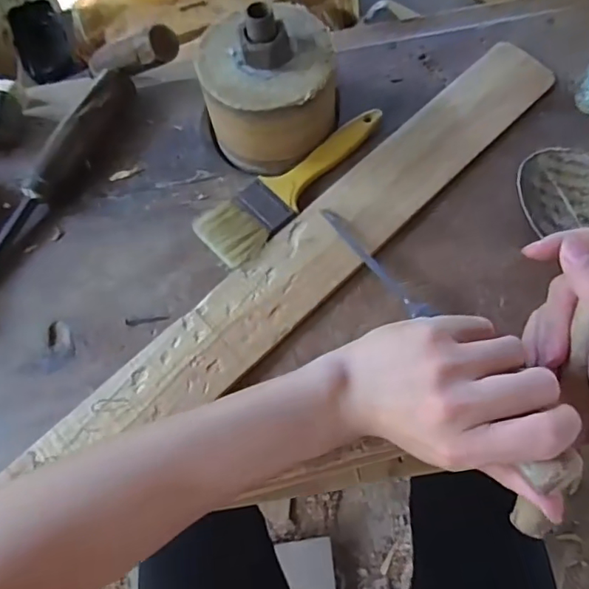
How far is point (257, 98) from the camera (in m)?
0.351
